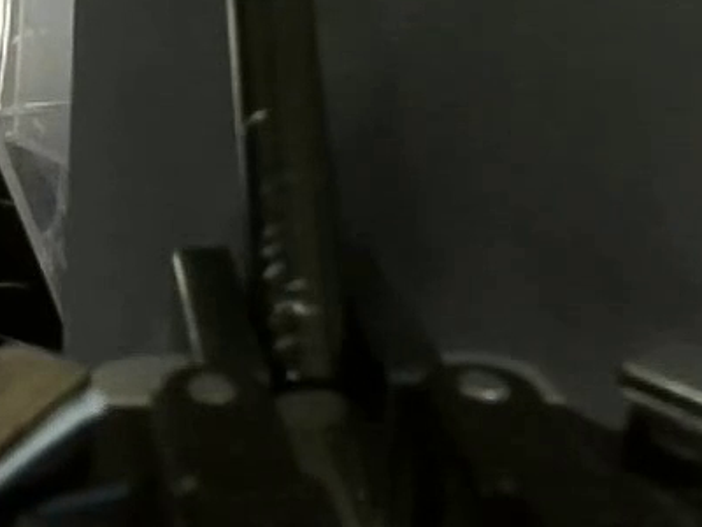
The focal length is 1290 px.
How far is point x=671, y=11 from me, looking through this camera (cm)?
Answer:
It's roughly 21.9 centimeters from the lens.
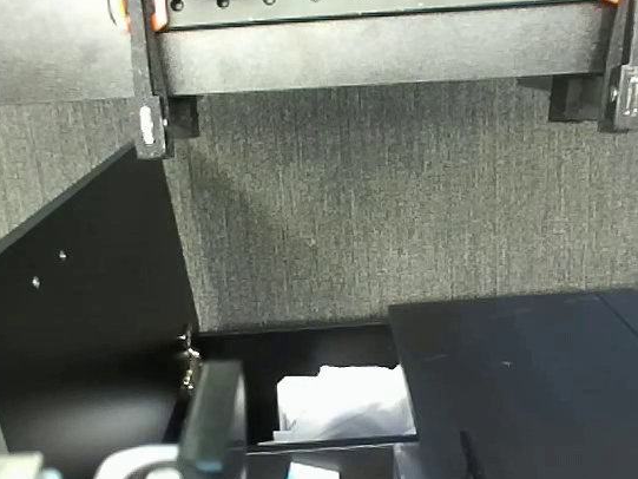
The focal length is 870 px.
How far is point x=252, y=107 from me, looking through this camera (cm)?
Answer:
It's roughly 138.6 centimeters from the lens.
